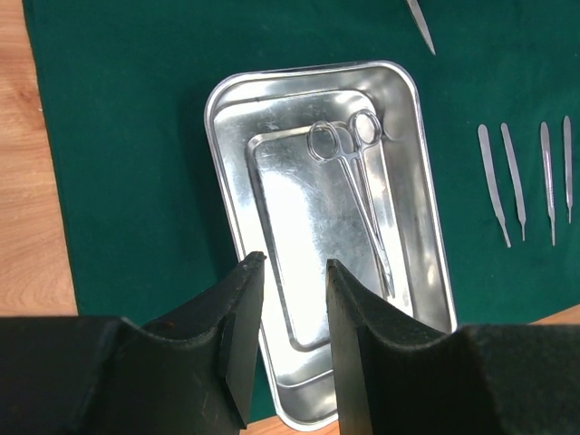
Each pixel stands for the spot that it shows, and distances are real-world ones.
- dist the spot at pixel column 238, row 215 to the spot at pixel column 63, row 220: 11.1 cm
- closest between the spot at pixel column 416, row 99 and the spot at pixel column 61, row 214: the spot at pixel column 61, row 214
- far object the spot at pixel column 63, row 220 vs the spot at pixel column 121, row 387: the spot at pixel column 63, row 220
